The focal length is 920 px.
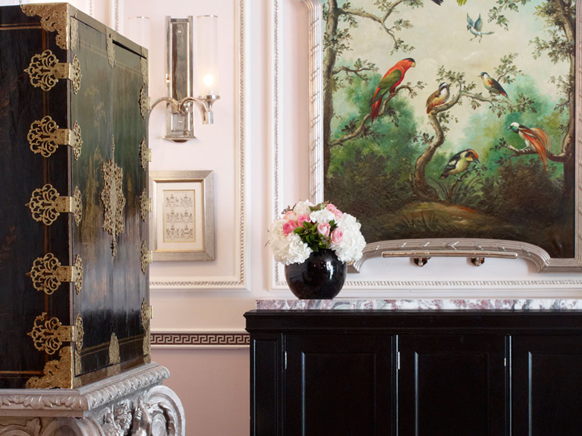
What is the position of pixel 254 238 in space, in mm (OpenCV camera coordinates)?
(-212, 123, 5393)

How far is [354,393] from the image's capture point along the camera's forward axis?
176 inches

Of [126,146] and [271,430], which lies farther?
[271,430]

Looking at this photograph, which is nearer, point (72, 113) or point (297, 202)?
point (72, 113)

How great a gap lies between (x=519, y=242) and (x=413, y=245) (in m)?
0.59

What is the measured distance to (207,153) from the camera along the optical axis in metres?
5.38

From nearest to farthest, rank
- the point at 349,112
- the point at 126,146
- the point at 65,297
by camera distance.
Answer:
the point at 65,297 < the point at 126,146 < the point at 349,112

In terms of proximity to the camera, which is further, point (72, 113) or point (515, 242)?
point (515, 242)

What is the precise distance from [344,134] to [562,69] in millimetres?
1287

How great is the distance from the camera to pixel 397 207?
5.25 m

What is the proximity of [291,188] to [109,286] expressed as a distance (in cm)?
228

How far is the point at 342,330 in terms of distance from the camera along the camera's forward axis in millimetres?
4458

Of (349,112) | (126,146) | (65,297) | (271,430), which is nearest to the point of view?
(65,297)

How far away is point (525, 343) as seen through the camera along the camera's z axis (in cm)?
441

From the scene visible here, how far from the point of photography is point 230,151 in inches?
212

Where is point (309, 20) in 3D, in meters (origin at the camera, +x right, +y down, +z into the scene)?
(0.11, -1.15, 5.33)

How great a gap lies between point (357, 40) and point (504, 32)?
0.84 m

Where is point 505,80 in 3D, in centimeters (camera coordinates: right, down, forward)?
(122, -78, 523)

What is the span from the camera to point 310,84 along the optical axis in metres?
5.32

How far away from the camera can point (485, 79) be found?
523 cm

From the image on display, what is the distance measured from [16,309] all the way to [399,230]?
9.15 ft

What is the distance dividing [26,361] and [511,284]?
3116 mm

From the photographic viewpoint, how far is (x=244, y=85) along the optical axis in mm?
5366
